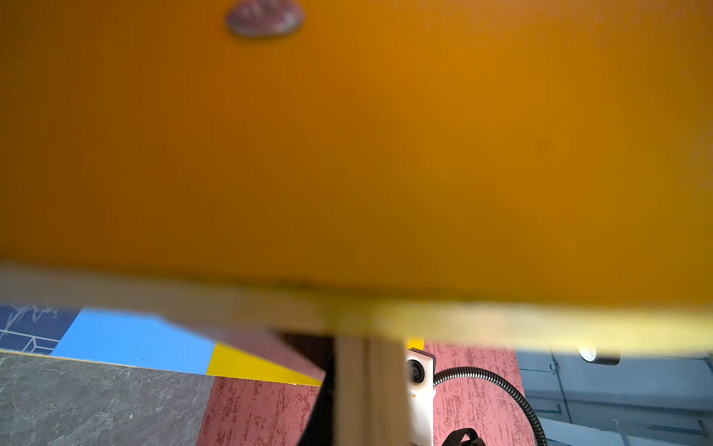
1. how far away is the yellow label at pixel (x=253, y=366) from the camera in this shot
Roughly 459 mm.
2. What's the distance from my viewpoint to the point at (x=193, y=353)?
It's 417 mm away.
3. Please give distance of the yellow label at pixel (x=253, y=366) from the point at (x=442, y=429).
Somewhere around 609 mm.
